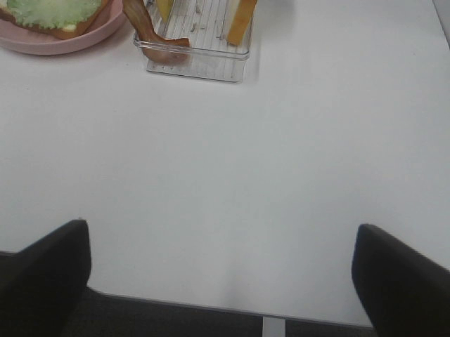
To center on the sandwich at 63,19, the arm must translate left.
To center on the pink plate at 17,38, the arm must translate left.
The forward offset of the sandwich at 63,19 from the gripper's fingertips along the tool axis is 36.2 centimeters.
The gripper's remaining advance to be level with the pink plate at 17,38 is 36.3 centimeters.
